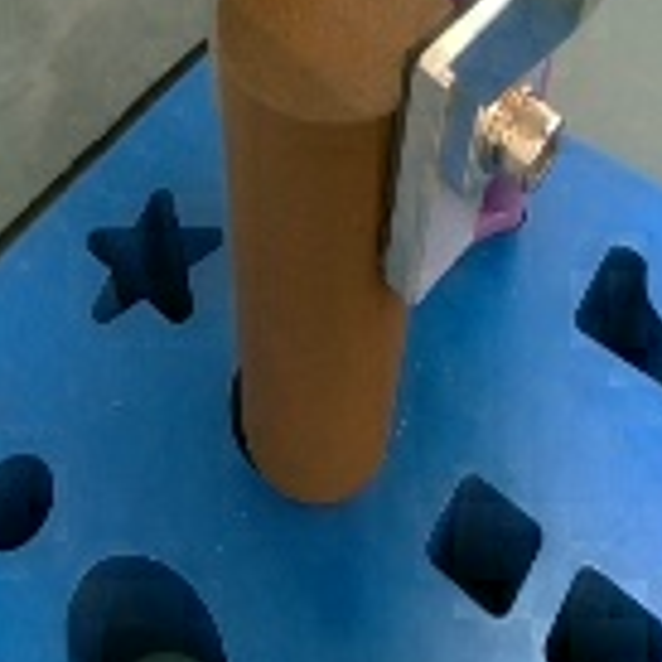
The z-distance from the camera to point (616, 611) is 19.1 cm.
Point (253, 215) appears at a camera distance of 13.8 cm.
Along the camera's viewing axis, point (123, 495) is 20.0 cm out.
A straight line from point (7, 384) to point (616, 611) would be 17.3 cm long.
